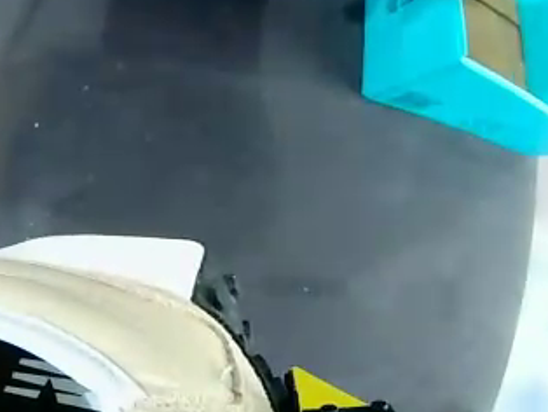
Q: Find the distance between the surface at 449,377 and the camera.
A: 41.7cm
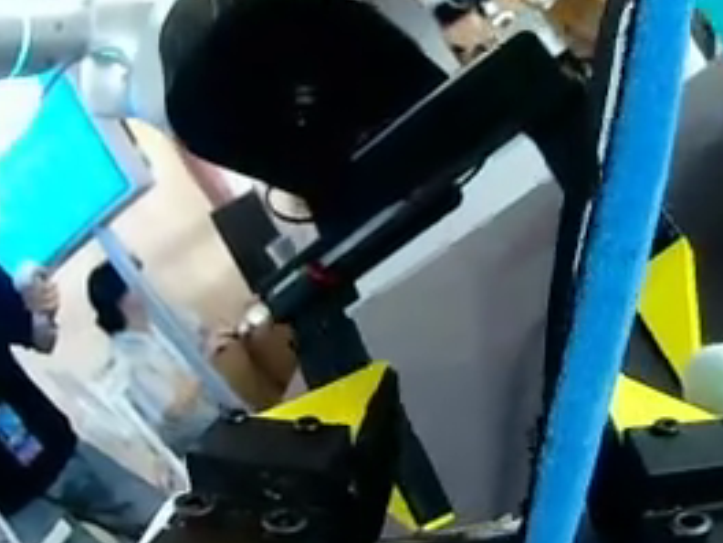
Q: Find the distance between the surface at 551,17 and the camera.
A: 129.0cm
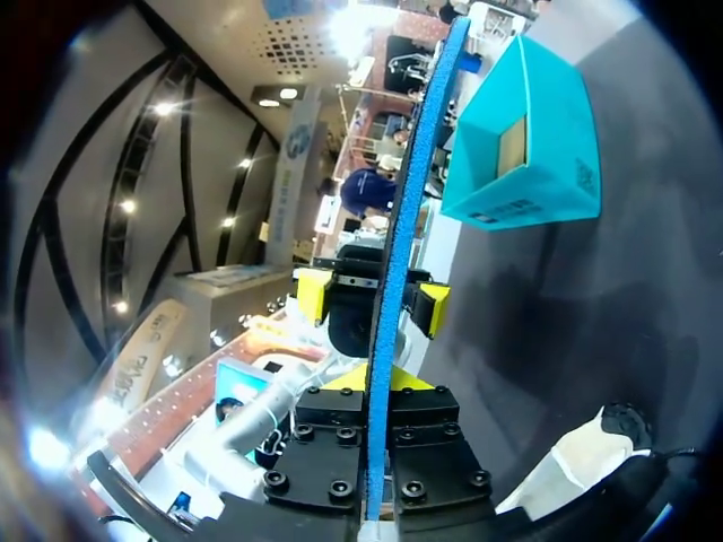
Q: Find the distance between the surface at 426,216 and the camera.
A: 131.0cm
